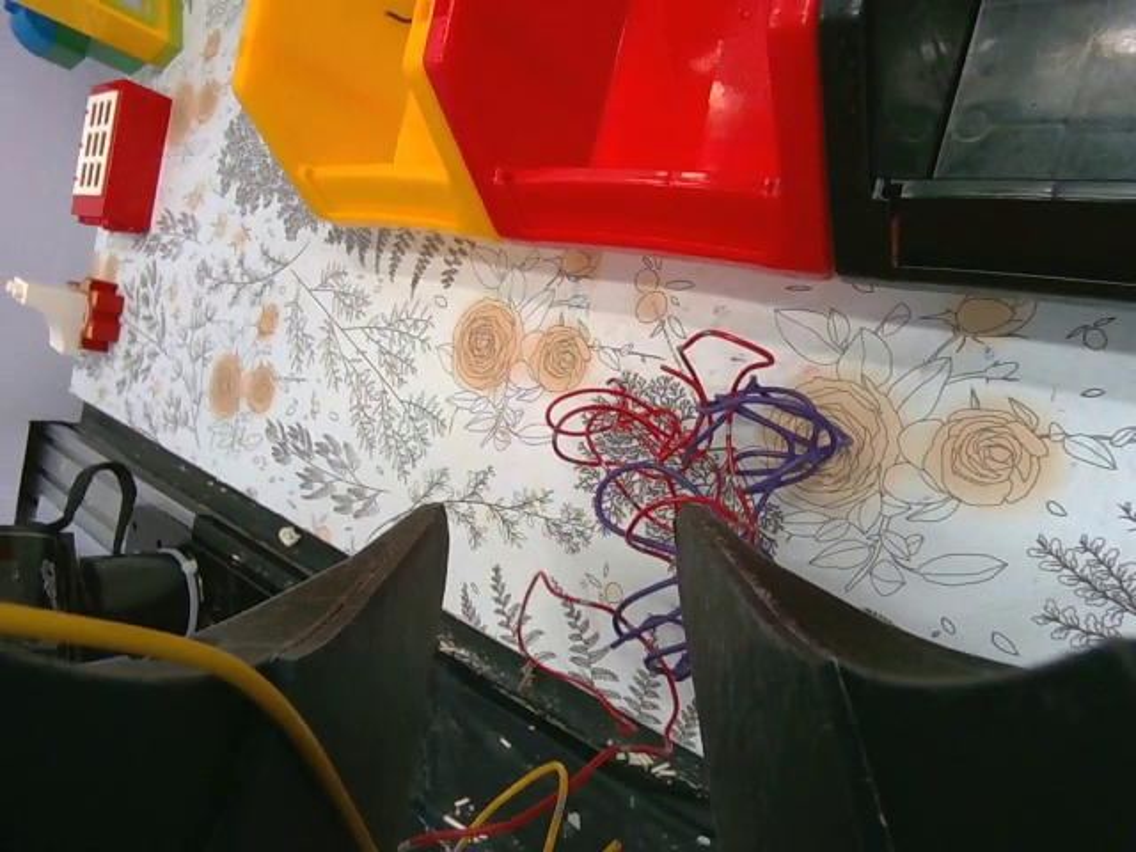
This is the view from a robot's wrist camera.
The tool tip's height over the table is 3.6 in.
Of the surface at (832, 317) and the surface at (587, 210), the surface at (832, 317) is lower.
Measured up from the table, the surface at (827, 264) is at 1.2 in.
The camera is 8.3 in above the table.
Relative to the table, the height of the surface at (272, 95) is 2.6 in.
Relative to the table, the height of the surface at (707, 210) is 1.6 in.
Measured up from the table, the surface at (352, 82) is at 1.3 in.
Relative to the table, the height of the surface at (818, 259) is 1.3 in.
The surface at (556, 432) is 0.0 in above the table.
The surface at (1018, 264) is 1.4 in above the table.
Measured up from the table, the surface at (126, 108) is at 1.0 in.
